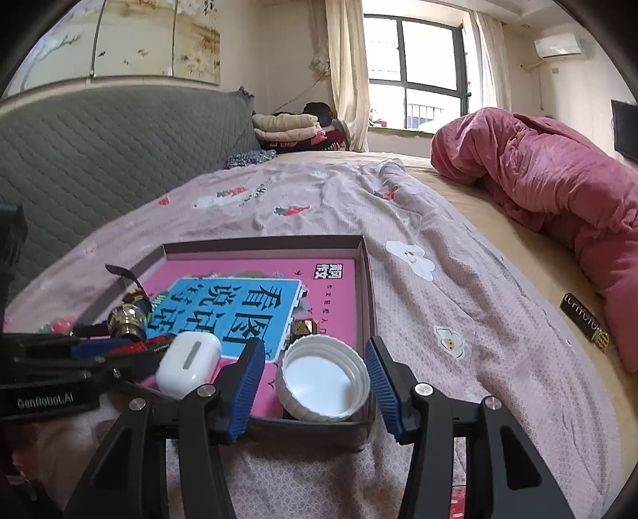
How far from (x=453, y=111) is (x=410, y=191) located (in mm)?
3469

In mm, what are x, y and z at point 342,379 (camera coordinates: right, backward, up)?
(14, -123, -53)

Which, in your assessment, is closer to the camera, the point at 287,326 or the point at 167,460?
the point at 167,460

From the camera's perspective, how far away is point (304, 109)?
222.9cm

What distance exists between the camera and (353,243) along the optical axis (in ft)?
0.952

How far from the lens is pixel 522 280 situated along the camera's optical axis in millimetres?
246

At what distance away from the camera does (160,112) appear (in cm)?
72.6

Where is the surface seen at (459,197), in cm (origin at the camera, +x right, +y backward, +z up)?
(40.8, -58.9, 23.5)

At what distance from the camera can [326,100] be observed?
2.181m

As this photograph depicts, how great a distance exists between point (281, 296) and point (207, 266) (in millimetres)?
136

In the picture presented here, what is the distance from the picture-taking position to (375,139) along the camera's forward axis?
2409mm

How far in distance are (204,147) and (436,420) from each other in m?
1.398

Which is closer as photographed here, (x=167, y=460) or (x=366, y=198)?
(x=167, y=460)

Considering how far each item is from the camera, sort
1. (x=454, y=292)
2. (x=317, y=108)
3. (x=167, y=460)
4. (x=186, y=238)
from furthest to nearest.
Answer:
(x=317, y=108), (x=186, y=238), (x=454, y=292), (x=167, y=460)

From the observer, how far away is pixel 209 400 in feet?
0.230

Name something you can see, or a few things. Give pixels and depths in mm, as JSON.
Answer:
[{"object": "white cap", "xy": [325, 377], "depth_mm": 122}]

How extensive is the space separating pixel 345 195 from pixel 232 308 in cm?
41.2

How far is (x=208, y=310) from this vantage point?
8.91 inches
